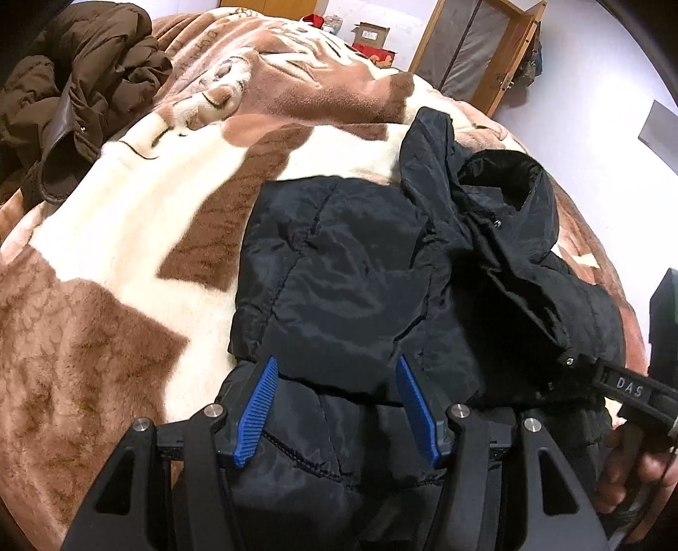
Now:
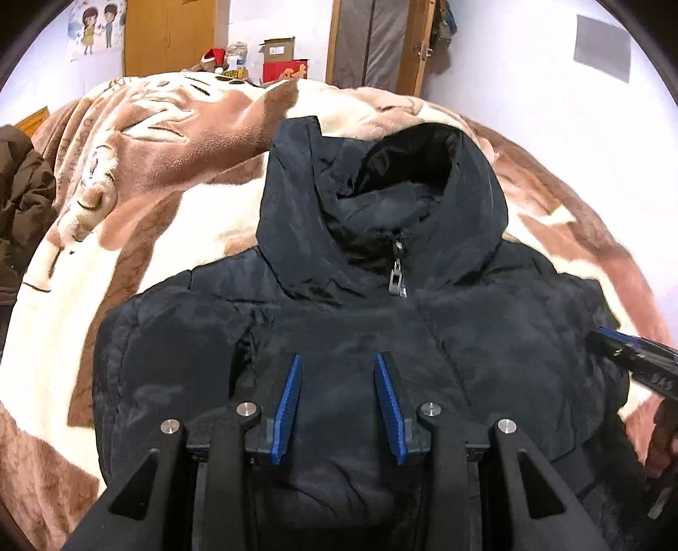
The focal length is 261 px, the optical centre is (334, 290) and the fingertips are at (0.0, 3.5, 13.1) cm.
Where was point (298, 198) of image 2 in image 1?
[437, 165]
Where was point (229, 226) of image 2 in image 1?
[362, 165]
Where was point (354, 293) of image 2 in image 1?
[468, 241]
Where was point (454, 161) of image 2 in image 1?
[533, 185]
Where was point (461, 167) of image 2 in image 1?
[537, 191]
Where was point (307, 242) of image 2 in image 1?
[443, 197]
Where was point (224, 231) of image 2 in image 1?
[359, 167]
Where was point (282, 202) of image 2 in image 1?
[426, 163]
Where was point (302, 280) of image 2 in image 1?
[439, 219]
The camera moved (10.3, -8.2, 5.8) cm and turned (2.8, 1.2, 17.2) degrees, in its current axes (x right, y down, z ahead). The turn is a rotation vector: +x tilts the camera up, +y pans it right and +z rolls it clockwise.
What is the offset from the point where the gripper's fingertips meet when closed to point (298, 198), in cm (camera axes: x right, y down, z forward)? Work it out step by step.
Match in image 1: (437, 165)
Lens distortion: too large to triangulate
Depth ≈ 22.3 cm
Right of the camera ≈ -3.3 cm
Down from the camera ≈ -8.4 cm
Offset = (right, down, depth) - fingertips = (-3.3, -8.4, 22.3) - (0.0, 3.5, 13.1) = (-3.3, -11.9, 9.2) cm
Is that point where the fingertips would close? no
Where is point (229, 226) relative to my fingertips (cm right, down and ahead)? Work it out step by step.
Match in image 1: (362, 165)
Lens distortion: too large to triangulate
Depth ≈ 27.5 cm
Right of the camera ≈ -12.1 cm
Down from the camera ≈ -7.4 cm
Offset = (right, down, depth) - fingertips = (-12.1, -7.4, 27.5) - (0.0, 3.5, 13.1) = (-12.1, -10.9, 14.4) cm
Is that point where the fingertips would close? no
